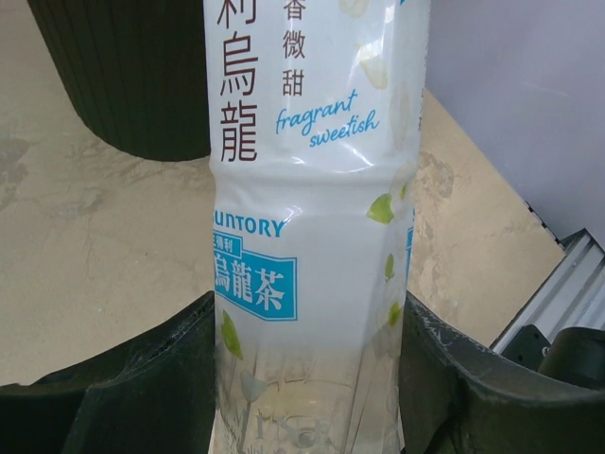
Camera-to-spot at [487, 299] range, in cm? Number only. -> 47.0
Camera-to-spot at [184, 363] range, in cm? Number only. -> 10.2
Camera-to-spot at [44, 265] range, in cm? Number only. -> 35.3
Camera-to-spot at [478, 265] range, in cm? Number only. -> 48.7
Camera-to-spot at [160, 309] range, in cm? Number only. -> 36.4
